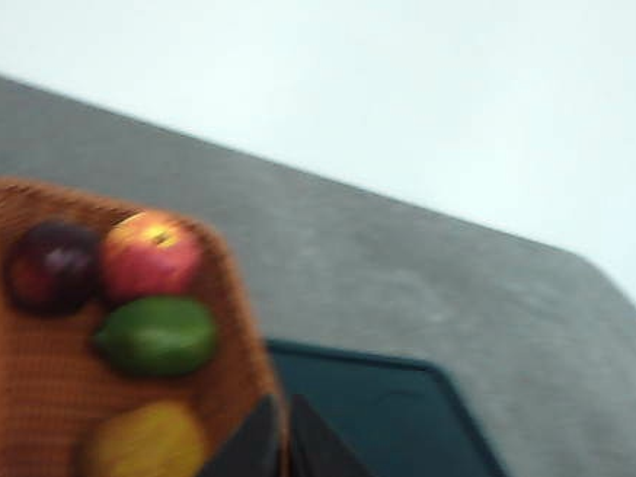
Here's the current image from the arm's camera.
Prompt: tcp to the glossy green fruit near 159,336 along the approach axis, how far
(A) 581 mm
(B) 137 mm
(C) 283 mm
Response: C

Prompt: what depth is the red apple at
(A) 149 mm
(B) 318 mm
(C) 465 mm
(D) 218 mm
Response: C

Prompt: How far are the pincers' tips from the dark purple fruit near 51,268?
(A) 573 mm
(B) 209 mm
(C) 346 mm
(D) 126 mm
Response: C

